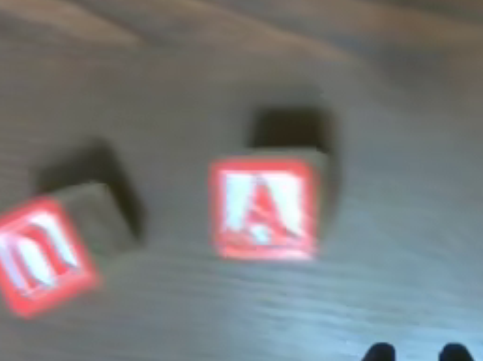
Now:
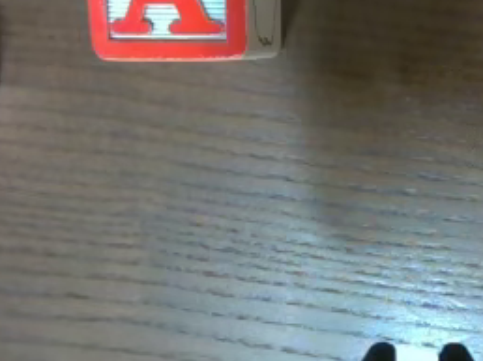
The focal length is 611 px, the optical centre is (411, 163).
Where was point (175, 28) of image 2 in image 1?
[268, 239]
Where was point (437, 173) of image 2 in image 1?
[432, 308]
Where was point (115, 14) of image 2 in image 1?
[231, 230]
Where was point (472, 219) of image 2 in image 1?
[457, 339]
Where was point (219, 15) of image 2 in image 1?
[296, 231]
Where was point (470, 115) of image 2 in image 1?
[454, 270]
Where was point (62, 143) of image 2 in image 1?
[181, 288]
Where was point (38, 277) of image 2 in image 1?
out of view
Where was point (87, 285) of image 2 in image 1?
out of view
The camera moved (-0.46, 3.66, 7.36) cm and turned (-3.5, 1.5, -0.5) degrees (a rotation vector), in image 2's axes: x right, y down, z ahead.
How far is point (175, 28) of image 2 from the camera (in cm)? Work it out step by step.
Match in image 1: (268, 239)
Lens distortion: small
Corrected for the turn = (268, 239) rotated by (3.5, -1.5, 0.5) degrees = (251, 200)
Shift in y = 200 - 28 = 172 px
Pixels from centre = 200 - 163 = 37 px
Depth = (focal length × move down - pixels from centre × move ahead) / shift = (611 × 3.66 - 37 × 7.36) / 172 = (2236.26 - 272.32) / 172 = 1963.94 / 172 = 11.4 cm
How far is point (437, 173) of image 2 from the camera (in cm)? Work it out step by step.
Match in image 1: (432, 308)
Lens distortion: small
Corrected for the turn = (432, 308) rotated by (3.5, -1.5, 0.5) degrees = (415, 269)
Shift in y = 269 - 173 = 96 px
Pixels from centre = 269 - 163 = 106 px
Depth = (focal length × move down - pixels from centre × move ahead) / shift = (611 × 3.66 - 106 × 7.36) / 96 = (2236.26 - 780.16) / 96 = 1456.1 / 96 = 15.2 cm
